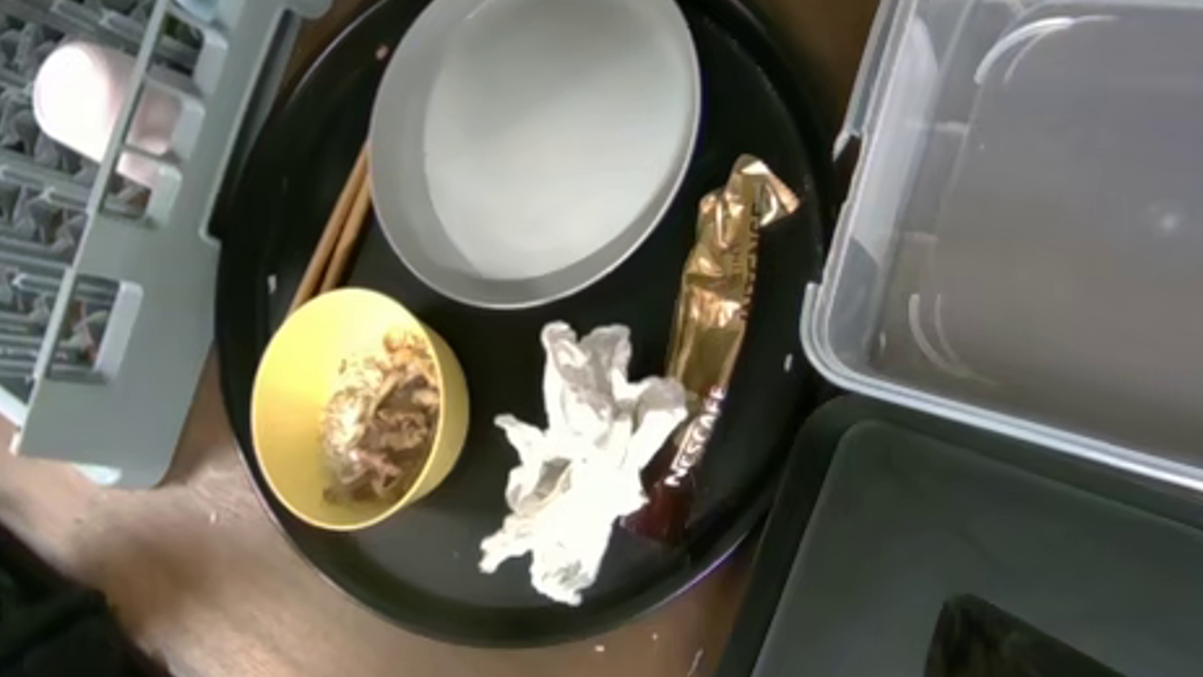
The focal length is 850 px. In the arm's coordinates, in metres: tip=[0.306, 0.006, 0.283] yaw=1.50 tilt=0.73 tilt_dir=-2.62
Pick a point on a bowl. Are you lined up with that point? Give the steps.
Bowl: at (337, 326)
Going straight down, the gripper lands at: (832, 507)
Error right in the image ≈ -0.243 m
Error up in the image ≈ 0.088 m
Image right, in the arm's axes = (cos(yaw), sin(yaw)) = (cos(1.50), sin(1.50)) = (0.071, 0.997)
Image up, in the arm's axes = (-sin(yaw), cos(yaw)) = (-0.997, 0.071)
Move = error right * image right + error up * image up = -0.243 * (0.071, 0.997) + 0.088 * (-0.997, 0.071) = (-0.105, -0.236) m
Target = tip + move = (0.306, 0.006) + (-0.105, -0.236) = (0.201, -0.230) m
Length of the move = sqrt((-0.105)^2 + (-0.236)^2) = 0.258 m
Lined up (within 0.02 m)? 0.258 >= 0.02, so no
